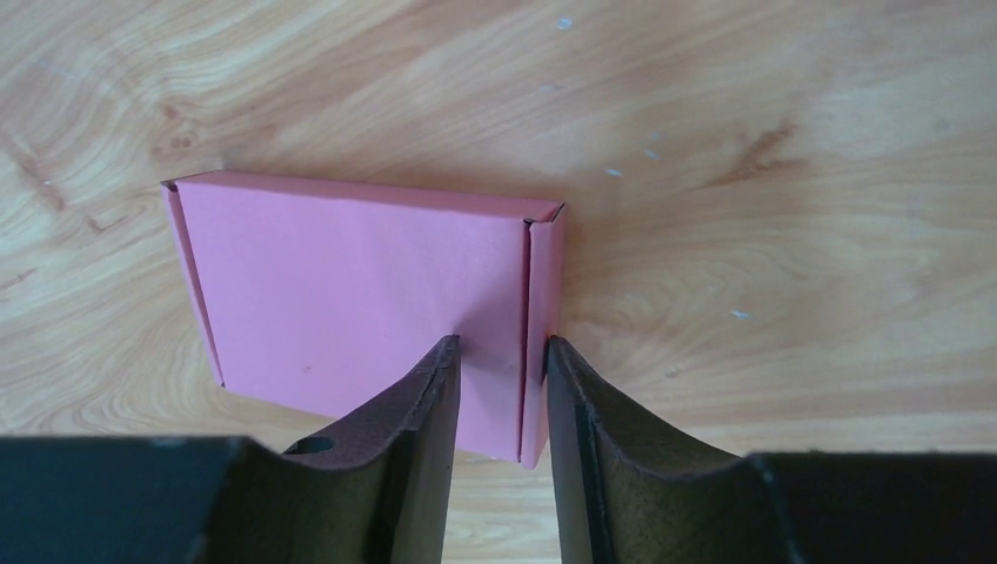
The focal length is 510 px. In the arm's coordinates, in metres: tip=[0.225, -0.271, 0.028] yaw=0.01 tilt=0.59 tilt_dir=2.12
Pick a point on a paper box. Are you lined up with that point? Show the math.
Paper box: pixel (354, 282)
Going straight down, the gripper lands at: (503, 346)
Offset right in the image ≈ -0.048 m
Offset up in the image ≈ 0.014 m
Image right, in the arm's axes = (cos(yaw), sin(yaw)) = (cos(0.01), sin(0.01)) = (1.000, 0.010)
Image up, in the arm's axes = (-sin(yaw), cos(yaw)) = (-0.010, 1.000)
Move = offset right × image right + offset up × image up = -0.048 × (1.000, 0.010) + 0.014 × (-0.010, 1.000) = (-0.048, 0.014) m
Target = tip + move = (0.225, -0.271) + (-0.048, 0.014) = (0.177, -0.257) m
Length of the move = √((-0.048)² + 0.014²) = 0.050 m
Lined up (within 0.02 m)? 0.050 ≥ 0.02, so no
